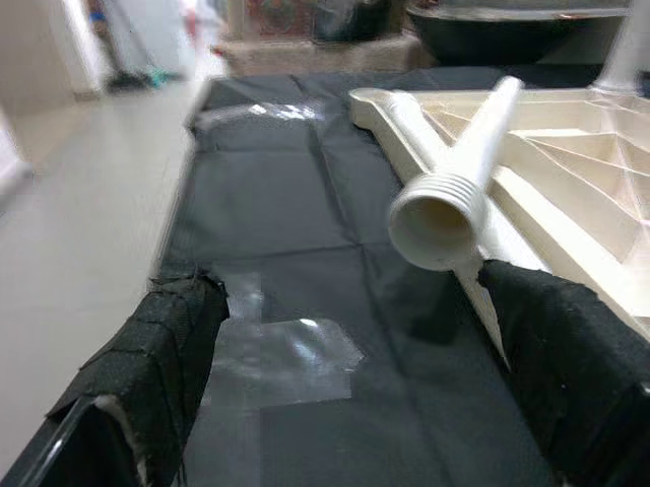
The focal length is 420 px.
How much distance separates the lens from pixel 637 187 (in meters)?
0.33

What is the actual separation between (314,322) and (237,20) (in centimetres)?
105.9

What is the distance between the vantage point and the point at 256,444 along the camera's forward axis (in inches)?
7.18

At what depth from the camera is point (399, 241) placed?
23.3 cm

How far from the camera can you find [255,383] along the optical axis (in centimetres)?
20.9

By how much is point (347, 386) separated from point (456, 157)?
15.7 cm

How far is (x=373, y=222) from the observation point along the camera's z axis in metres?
0.34

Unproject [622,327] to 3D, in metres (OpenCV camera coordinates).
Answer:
(0.048, 0.013, 0.065)

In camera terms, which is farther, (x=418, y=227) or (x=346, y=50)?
(x=346, y=50)

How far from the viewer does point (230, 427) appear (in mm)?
189

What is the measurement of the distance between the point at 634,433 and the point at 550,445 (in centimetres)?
1.7

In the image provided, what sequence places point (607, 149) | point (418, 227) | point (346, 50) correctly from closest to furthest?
1. point (418, 227)
2. point (607, 149)
3. point (346, 50)

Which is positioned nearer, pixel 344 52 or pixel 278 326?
pixel 278 326

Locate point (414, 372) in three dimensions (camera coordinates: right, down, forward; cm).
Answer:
(4.6, 6.7, 21.4)

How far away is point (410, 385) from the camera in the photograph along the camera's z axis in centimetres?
20.8

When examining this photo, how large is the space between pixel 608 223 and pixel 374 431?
0.743 feet

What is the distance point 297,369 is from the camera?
21.6 cm

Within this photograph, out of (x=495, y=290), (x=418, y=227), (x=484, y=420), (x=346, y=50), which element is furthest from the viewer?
(x=346, y=50)

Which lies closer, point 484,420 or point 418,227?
point 484,420

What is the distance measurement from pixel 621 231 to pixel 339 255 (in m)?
0.19

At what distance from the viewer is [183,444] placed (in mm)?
78

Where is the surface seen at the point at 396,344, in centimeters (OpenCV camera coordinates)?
(3.9, 5.6, 23.1)

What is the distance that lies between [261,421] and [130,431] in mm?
142
